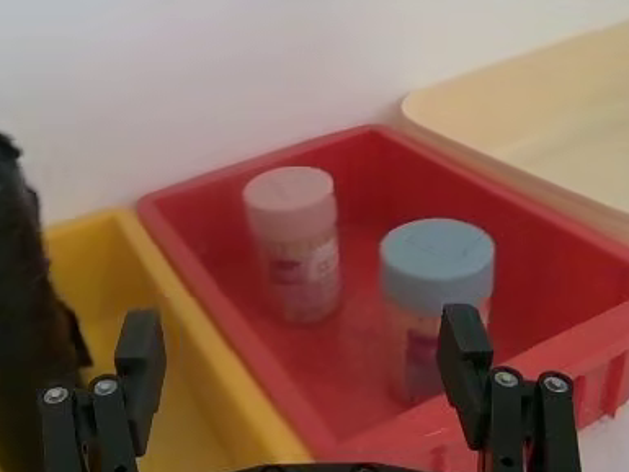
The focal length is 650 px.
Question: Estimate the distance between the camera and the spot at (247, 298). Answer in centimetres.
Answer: 41.5

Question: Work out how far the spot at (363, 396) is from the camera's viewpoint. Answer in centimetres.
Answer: 34.0

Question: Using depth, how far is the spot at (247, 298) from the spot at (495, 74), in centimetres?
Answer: 29.2

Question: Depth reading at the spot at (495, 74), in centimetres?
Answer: 54.8

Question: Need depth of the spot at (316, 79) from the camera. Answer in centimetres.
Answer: 45.0

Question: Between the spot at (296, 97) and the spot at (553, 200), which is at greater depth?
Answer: spot at (296, 97)

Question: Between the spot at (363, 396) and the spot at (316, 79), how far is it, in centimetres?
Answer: 22.4

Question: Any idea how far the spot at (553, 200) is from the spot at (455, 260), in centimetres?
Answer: 9.8

